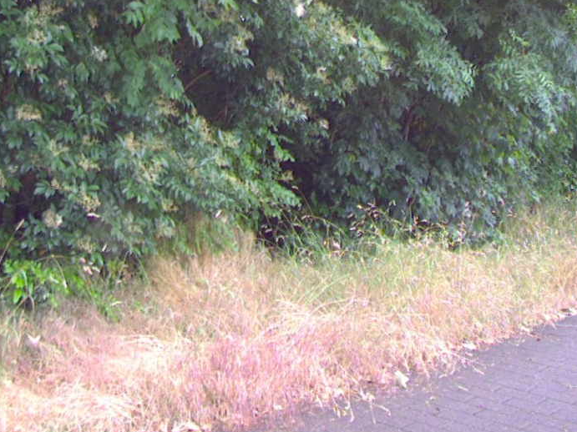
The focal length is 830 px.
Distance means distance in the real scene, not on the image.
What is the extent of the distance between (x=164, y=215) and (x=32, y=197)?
1.13m

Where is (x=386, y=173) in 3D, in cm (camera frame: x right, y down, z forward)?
(96, -43, 876)

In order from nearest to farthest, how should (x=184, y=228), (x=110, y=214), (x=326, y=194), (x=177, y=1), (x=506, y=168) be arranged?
1. (x=177, y=1)
2. (x=110, y=214)
3. (x=184, y=228)
4. (x=326, y=194)
5. (x=506, y=168)

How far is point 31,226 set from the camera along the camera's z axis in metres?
4.73

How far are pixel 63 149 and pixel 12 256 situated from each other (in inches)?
36.6

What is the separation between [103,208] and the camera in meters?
4.88

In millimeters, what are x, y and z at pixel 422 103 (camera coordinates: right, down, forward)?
(1458, -1214, 9592)

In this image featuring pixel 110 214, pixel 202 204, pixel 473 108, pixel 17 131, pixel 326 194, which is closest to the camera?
pixel 17 131

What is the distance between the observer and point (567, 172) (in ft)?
41.4

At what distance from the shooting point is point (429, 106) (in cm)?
940

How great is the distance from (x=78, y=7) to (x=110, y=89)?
1.78ft

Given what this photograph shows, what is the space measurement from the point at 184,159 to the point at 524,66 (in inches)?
125

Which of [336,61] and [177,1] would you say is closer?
[177,1]

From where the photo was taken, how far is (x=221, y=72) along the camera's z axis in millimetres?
6239

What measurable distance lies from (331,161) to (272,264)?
1.89 m

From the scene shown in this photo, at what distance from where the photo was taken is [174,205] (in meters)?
5.19

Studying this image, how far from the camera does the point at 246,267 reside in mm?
6876

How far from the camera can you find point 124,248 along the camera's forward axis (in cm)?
619

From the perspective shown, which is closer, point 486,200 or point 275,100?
point 275,100

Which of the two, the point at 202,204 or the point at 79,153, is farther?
the point at 202,204

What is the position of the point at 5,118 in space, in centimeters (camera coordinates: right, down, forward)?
(-156, -51, 440)

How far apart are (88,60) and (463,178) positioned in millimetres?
5359

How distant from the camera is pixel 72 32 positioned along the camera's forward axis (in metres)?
4.60
